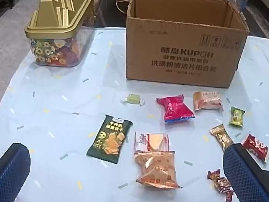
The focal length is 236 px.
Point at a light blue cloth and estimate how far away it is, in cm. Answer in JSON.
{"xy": [60, 101], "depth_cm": 46.6}
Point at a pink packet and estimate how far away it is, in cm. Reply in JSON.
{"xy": [174, 108], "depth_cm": 41.8}
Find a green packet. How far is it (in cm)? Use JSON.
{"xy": [110, 139], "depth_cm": 39.2}
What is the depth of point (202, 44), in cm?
42.4
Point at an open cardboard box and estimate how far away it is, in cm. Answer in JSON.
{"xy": [185, 44], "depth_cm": 42.9}
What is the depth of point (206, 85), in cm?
49.6
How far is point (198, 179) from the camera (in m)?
0.343
